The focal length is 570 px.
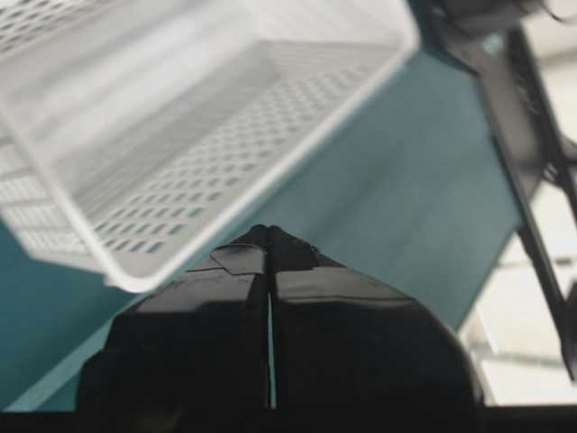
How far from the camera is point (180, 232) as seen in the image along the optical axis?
291mm

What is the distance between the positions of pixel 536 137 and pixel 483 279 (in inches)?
10.36

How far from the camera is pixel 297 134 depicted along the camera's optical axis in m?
0.347

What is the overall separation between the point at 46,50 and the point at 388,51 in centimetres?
23.0

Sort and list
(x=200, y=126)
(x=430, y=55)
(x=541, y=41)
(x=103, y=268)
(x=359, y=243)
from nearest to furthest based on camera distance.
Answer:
(x=103, y=268), (x=200, y=126), (x=359, y=243), (x=430, y=55), (x=541, y=41)

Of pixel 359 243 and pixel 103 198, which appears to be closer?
pixel 103 198

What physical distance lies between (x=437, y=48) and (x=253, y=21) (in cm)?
27.6

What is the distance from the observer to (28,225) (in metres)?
0.305

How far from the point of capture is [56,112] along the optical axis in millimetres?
358

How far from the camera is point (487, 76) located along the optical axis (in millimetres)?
740

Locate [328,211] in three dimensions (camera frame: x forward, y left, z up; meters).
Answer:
(0.521, -0.046, 0.001)

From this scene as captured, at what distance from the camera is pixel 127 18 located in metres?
0.398

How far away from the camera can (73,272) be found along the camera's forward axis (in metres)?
0.359

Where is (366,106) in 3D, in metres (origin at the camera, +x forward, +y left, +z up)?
(0.573, -0.088, 0.106)

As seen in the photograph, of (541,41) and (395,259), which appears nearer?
(395,259)

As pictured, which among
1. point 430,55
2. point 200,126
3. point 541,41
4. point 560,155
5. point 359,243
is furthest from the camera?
point 541,41

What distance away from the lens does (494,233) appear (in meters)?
0.732

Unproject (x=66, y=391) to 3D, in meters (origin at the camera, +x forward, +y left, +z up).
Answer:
(0.350, 0.130, -0.109)

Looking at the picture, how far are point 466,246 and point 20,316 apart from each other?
0.510m

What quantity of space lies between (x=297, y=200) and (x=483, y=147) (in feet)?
1.140

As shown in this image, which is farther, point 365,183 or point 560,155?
point 560,155

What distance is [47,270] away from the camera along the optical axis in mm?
348

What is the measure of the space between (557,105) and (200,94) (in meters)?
1.195
